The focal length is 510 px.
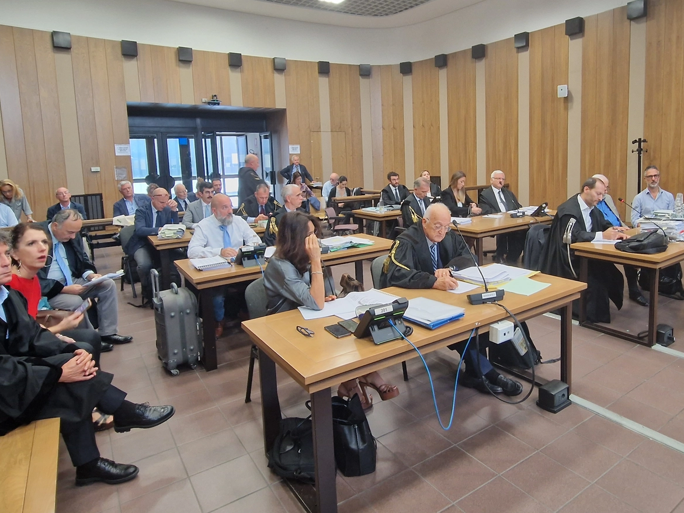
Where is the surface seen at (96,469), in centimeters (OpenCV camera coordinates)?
(-108, 94, 232)

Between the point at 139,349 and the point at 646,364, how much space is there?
3637 mm

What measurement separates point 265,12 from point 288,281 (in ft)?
28.8

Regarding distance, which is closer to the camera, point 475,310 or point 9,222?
point 475,310

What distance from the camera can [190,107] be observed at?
9.74 meters

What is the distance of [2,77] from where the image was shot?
808cm

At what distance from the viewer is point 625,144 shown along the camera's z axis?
7744 mm

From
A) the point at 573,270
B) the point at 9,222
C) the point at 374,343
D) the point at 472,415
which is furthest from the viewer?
the point at 9,222

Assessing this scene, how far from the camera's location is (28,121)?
8.33m

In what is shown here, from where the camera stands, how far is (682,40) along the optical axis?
6894 millimetres

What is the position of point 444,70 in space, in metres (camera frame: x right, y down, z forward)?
(2.16, -3.87, 10.48)

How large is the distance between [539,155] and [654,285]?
20.0 ft

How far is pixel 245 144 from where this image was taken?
11.0 meters

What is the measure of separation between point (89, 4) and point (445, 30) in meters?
6.52

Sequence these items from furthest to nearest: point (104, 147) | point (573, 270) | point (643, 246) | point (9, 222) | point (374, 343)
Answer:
point (104, 147) > point (9, 222) > point (573, 270) > point (643, 246) > point (374, 343)

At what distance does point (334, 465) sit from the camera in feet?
6.24

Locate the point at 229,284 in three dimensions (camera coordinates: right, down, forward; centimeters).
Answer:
(-81, 20, 373)

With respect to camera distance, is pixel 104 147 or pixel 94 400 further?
pixel 104 147

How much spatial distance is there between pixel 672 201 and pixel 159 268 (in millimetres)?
5717

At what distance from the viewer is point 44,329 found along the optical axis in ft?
7.97

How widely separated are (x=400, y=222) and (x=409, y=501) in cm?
565

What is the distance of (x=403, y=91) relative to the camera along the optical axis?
36.7 ft

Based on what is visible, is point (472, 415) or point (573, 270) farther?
point (573, 270)
